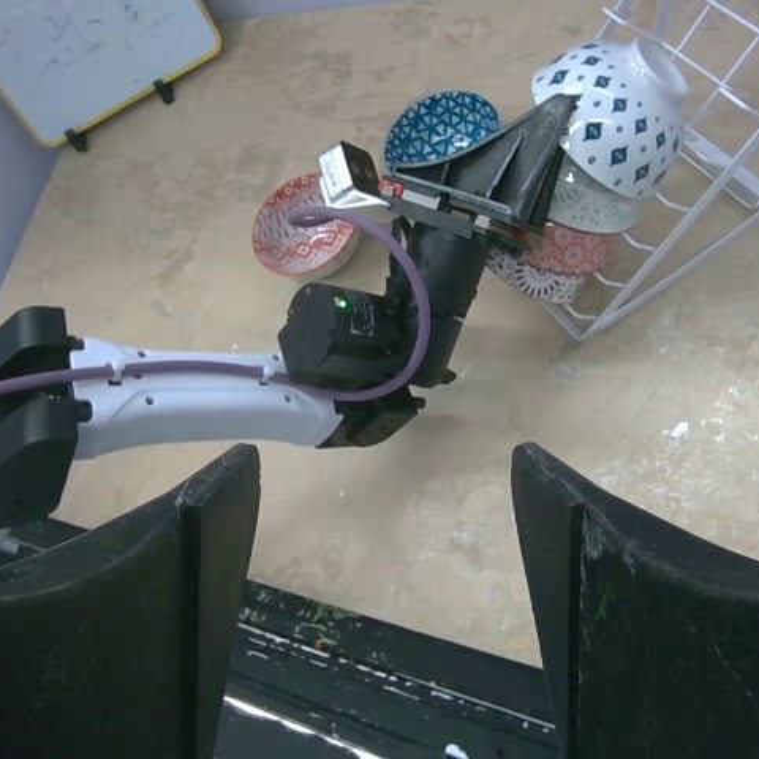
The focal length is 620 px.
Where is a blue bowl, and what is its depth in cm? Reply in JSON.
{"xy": [449, 119], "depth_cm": 62.9}
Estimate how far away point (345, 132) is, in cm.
71.9
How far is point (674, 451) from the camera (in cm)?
49.4
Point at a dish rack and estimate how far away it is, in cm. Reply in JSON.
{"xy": [728, 173], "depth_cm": 43.8}
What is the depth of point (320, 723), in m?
0.51
